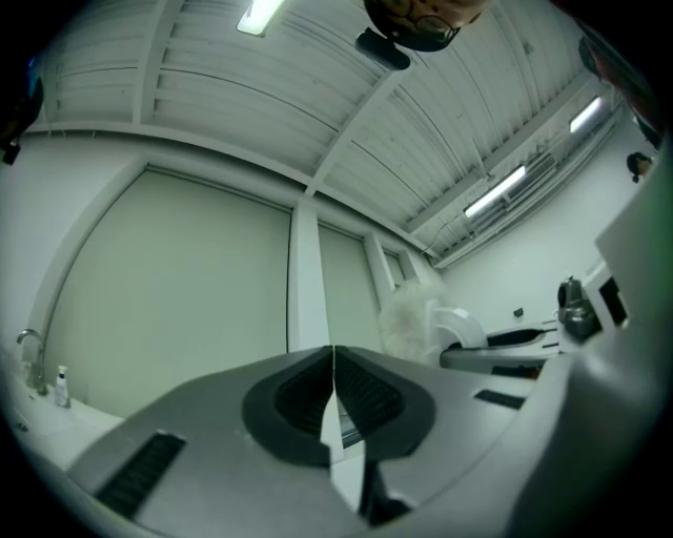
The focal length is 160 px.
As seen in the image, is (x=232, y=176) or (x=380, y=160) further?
(x=380, y=160)

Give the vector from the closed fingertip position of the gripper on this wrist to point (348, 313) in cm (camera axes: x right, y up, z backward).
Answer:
(9.2, -34.7, -118.2)

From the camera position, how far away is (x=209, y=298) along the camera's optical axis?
73.3 cm

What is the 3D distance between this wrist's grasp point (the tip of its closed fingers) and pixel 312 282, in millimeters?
972

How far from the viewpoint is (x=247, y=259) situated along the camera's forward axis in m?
1.001

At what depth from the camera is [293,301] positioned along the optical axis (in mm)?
961

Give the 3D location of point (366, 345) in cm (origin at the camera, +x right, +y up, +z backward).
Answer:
(24.8, -66.1, -122.6)

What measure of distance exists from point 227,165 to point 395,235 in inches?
88.78

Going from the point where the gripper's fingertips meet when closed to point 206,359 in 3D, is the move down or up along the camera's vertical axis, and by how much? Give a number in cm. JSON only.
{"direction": "down", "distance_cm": 40.6}

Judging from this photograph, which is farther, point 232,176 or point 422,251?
point 422,251

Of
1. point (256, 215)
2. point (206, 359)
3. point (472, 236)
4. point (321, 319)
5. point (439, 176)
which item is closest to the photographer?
point (206, 359)

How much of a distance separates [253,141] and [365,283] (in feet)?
5.582

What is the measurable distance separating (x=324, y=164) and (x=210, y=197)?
38.86 inches

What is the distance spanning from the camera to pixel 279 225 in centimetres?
133.2

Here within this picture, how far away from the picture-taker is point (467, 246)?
2.451 m

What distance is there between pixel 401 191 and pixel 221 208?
1852 millimetres

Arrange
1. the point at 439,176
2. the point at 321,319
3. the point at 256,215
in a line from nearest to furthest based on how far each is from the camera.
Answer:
1. the point at 321,319
2. the point at 256,215
3. the point at 439,176

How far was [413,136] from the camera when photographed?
1.165 meters

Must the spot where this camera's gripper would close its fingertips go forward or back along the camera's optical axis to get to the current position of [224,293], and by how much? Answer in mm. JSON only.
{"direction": "forward", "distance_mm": 692}

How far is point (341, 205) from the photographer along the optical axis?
70.11 inches

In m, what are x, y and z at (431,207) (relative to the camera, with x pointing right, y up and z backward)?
(1.282, 0.789, -1.887)

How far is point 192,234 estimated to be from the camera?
2.675 feet

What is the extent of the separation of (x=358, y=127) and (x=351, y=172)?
0.476 metres

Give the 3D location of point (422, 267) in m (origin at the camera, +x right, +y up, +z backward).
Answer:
(1.435, -0.026, -2.474)

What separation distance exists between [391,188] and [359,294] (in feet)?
4.130

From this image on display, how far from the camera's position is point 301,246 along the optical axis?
45.82 inches

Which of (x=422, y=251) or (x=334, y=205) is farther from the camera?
(x=422, y=251)
